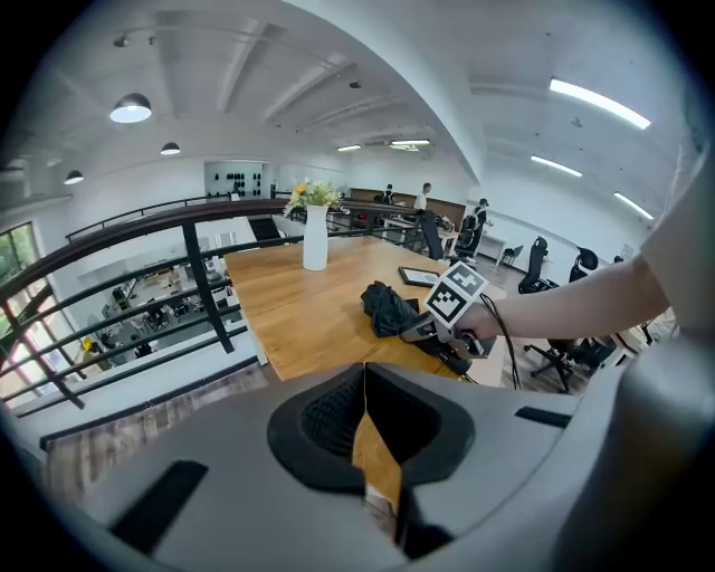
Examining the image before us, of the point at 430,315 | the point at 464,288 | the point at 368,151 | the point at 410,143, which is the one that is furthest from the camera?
the point at 368,151

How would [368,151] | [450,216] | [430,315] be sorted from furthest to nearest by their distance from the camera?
[368,151]
[450,216]
[430,315]

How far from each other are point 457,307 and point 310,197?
1.736ft

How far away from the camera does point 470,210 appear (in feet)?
14.90

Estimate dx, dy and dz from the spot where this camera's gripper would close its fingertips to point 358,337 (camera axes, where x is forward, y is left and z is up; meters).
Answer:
(0.260, 0.008, -0.071)

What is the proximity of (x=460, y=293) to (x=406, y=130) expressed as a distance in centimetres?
593.1

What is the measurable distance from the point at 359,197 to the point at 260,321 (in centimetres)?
768.9

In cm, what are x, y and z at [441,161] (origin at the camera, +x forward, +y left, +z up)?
(447.5, -273.6, 398.6)

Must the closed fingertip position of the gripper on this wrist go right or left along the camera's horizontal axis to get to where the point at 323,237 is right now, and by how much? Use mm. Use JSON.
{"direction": "left", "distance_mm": 134}

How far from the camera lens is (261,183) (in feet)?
20.44

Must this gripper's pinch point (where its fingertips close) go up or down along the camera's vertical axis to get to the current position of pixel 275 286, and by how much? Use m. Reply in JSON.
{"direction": "up", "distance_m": 0.042}

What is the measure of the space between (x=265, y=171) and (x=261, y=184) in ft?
2.00

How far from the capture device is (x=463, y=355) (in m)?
0.27

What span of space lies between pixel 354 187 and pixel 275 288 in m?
7.65

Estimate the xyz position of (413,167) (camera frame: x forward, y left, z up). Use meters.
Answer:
(5.093, -1.963, 4.094)

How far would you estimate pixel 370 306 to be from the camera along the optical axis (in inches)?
16.33

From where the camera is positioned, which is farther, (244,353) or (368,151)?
(368,151)

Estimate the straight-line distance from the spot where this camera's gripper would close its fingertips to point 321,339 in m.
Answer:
0.27

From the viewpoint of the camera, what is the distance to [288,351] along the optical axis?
1.009ft

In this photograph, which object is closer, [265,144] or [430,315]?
[430,315]

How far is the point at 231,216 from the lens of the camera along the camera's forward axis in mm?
690

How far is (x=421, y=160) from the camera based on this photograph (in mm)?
4827

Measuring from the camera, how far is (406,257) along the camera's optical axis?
0.94 m

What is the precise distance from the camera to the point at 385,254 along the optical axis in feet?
3.08

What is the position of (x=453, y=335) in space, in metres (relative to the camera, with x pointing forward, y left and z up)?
(0.256, -0.160, -0.089)

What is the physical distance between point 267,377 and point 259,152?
277.90 inches

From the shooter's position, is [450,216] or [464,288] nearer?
[464,288]
